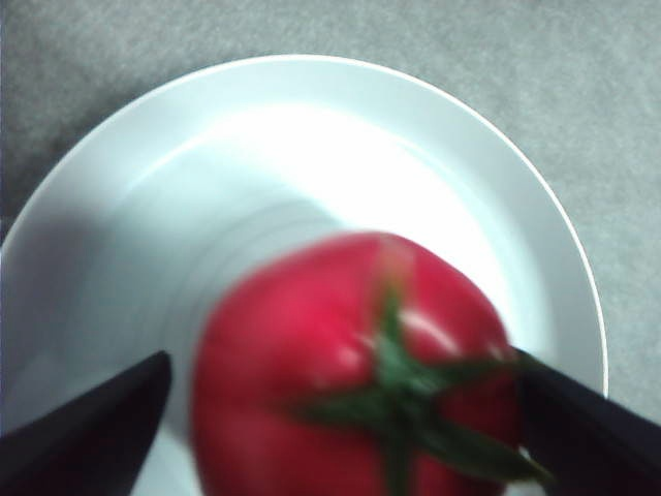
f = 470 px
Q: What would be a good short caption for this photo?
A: A robot gripper's close-up view of a tomato over a plate.
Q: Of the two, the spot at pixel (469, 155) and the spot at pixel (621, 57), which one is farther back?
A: The spot at pixel (621, 57).
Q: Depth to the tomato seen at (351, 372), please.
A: 8.8 centimeters.
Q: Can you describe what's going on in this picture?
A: A shiny red tomato with a green stem is seen up close from above, over a pale round plate. Dark, blurry gripper fingers are on either side of it. The plate rests on a speckled grey surface.
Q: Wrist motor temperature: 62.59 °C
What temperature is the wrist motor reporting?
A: The wrist motor is reporting 62.59 °C.
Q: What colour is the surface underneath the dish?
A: The surface is a speckled grey.
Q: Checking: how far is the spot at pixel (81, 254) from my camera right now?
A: 13.5 centimeters.
